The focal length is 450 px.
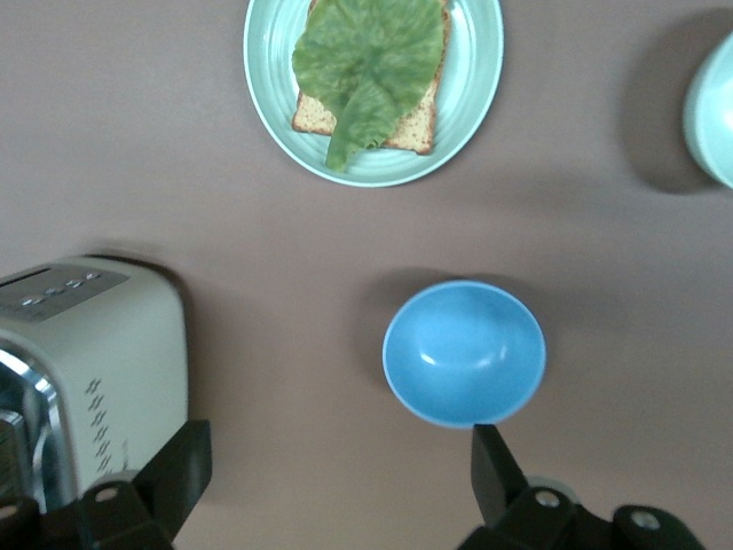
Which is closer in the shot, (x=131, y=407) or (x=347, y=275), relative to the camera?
(x=131, y=407)

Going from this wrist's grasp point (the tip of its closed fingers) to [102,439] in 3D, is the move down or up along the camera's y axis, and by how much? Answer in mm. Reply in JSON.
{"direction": "down", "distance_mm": 56}

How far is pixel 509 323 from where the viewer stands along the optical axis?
393 mm

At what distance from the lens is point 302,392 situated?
18.25 inches

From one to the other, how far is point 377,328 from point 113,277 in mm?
241

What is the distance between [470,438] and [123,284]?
1.189 ft

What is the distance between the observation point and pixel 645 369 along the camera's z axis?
41.3 cm

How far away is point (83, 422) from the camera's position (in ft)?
0.993

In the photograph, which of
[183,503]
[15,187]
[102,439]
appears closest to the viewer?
[183,503]

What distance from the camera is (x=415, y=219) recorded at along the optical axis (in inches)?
15.66

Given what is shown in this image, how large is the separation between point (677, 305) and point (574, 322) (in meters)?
0.088

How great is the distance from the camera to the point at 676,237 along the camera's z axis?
14.83 inches

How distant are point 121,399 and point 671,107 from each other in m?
0.489

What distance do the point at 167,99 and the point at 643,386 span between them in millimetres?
510

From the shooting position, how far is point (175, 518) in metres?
0.125

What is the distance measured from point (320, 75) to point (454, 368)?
0.280 meters

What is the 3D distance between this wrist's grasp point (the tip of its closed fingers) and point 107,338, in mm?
248

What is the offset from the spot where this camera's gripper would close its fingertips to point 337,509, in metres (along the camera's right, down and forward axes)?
(-0.027, 0.199, 0.339)

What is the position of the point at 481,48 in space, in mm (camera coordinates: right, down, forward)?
(86, -179, 341)

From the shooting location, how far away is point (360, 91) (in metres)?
0.330

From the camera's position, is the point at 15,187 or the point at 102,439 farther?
the point at 15,187

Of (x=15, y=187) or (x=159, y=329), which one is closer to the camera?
(x=159, y=329)

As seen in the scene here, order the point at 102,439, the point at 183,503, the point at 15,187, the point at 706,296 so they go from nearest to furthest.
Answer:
the point at 183,503, the point at 102,439, the point at 706,296, the point at 15,187

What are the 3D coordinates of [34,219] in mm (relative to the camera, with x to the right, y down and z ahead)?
(-333, -60, 436)

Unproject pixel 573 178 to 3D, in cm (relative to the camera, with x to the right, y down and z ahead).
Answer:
(17.1, -8.6, 37.2)

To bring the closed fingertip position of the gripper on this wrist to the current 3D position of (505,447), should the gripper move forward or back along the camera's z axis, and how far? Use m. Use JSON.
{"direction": "back", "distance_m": 0.032}

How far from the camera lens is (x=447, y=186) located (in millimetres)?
386
